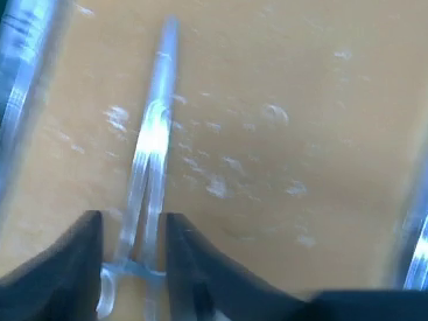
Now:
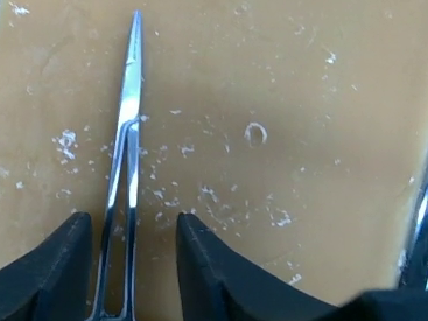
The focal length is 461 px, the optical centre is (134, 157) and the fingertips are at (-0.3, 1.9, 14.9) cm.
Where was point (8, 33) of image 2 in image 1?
[75, 29]
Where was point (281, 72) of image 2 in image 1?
[298, 64]
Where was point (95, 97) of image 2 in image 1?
[140, 80]
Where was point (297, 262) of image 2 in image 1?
[308, 226]
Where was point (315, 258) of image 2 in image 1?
[323, 224]
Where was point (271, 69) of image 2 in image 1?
[290, 60]
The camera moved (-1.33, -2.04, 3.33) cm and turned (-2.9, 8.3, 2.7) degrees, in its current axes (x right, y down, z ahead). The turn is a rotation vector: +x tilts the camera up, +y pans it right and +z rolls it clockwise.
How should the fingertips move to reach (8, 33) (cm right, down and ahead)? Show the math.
Same point in image 1: (75, 29)
Lens distortion: small
With the camera's turn undone = (75, 29) rotated by (2.9, -8.3, -2.7) degrees = (-3, 4)
Shift in y = 4 - 33 = -29 px
Pixels from centre = 4 - 157 = -153 px
Depth = (focal length * move down - pixels from centre * move ahead) / shift = (461 * (-2.04) - (-153) * 3.33) / (-29) = (-940.44 - (-509.49)) / (-29) = -430.95 / (-29) = 14.9 cm
Right of the camera = (x - centre x) * depth / focal length = (8 - 134) * 14.9 / 461 = -4.1 cm
Down from the camera = (y - centre y) * depth / focal length = (33 - 157) * 14.9 / 461 = -4.0 cm
From the fingertips = (right, down, depth) - fingertips = (-4.1, -4.0, 14.9) - (-0.3, 1.9, 14.9) = (-3.8, -5.9, 0.0) cm
Would closing now pinch that exact spot? no
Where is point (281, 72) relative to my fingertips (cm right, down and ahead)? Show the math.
Same point in image 1: (298, 64)
Lens distortion: small
With the camera's turn undone = (298, 64) rotated by (2.9, -8.3, -2.7) degrees = (223, 38)
Shift in x = 223 - 281 = -58 px
Pixels from centre = 223 - 134 = 89 px
Depth = (focal length * move right - pixels from centre * move ahead) / shift = (461 * (-1.33) - 89 * 3.33) / (-58) = (-613.13 - 296.37) / (-58) = -909.5 / (-58) = 15.7 cm
Right of the camera = (x - centre x) * depth / focal length = (281 - 134) * 15.7 / 461 = 5.0 cm
Down from the camera = (y - centre y) * depth / focal length = (72 - 157) * 15.7 / 461 = -2.9 cm
From the fingertips = (right, down, depth) - fingertips = (5.0, -2.9, 15.7) - (-0.3, 1.9, 14.9) = (5.3, -4.8, 0.8) cm
Would closing now pinch that exact spot? no
